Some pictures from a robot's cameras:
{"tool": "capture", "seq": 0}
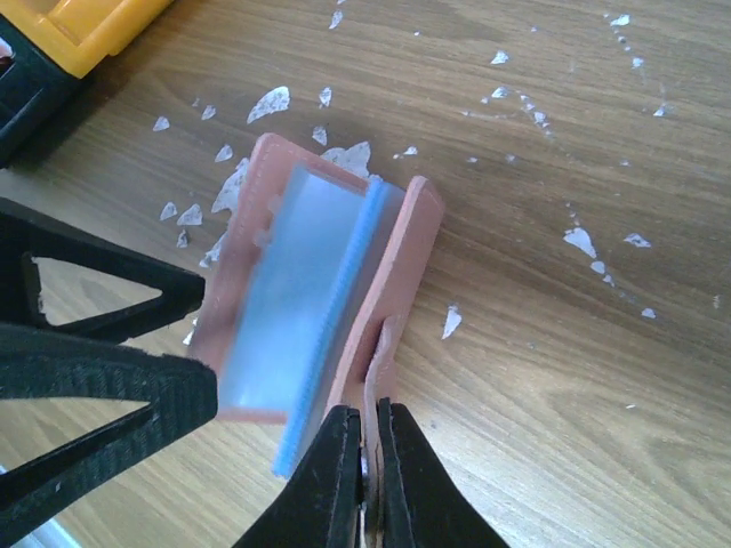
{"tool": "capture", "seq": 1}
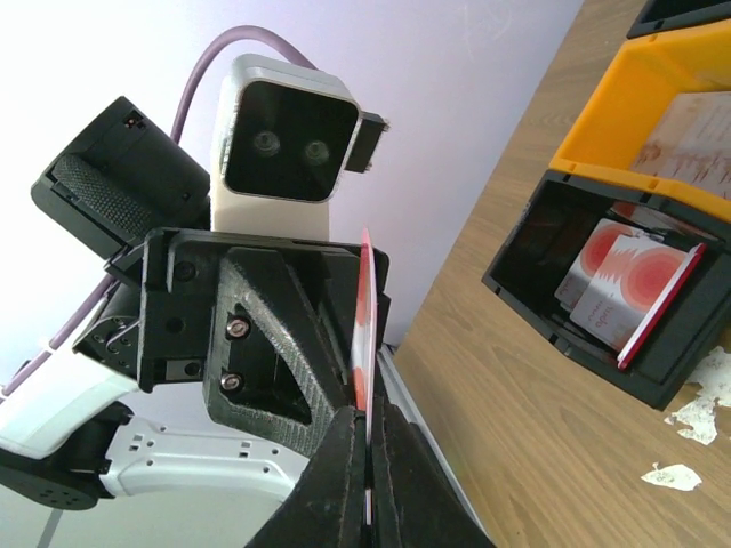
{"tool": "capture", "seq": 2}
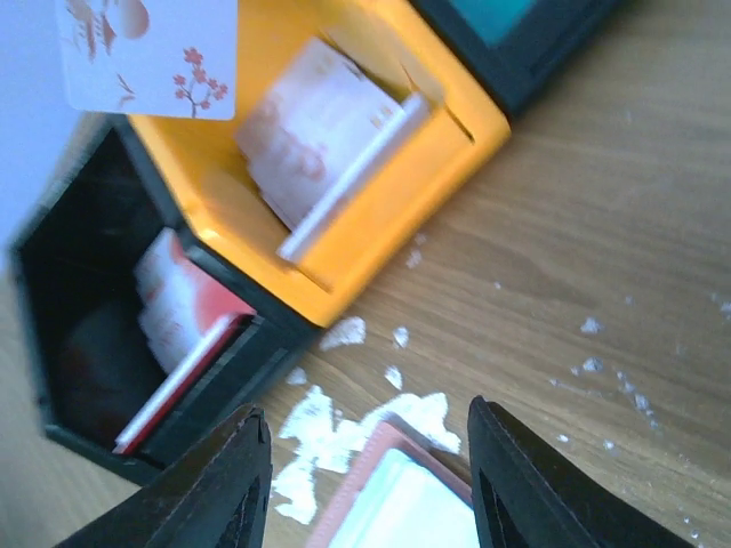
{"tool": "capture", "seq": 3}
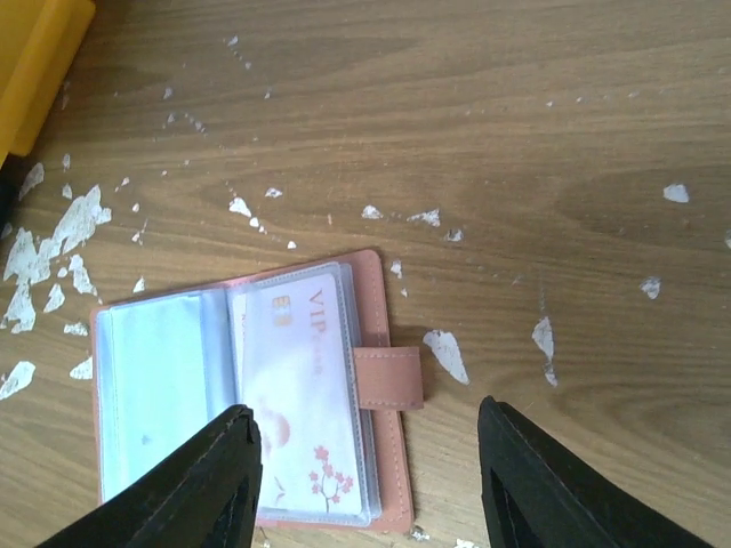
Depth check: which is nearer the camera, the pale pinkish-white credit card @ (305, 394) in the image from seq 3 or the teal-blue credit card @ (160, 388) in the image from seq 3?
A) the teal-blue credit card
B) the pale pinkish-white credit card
B
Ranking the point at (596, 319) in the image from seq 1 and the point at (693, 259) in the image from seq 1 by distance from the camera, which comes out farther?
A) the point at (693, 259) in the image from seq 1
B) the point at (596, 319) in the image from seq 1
B
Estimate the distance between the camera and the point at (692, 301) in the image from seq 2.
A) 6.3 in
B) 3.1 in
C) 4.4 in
A
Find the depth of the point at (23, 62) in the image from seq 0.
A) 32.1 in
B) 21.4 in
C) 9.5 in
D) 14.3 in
C
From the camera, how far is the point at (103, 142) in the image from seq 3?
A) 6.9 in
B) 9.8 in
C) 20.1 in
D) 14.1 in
B
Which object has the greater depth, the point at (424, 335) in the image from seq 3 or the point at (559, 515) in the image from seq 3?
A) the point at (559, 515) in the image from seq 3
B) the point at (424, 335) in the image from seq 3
B
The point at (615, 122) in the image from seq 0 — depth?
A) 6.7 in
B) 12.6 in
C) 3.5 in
A
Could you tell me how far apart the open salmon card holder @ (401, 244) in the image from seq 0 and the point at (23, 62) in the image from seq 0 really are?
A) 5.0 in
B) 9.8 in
B
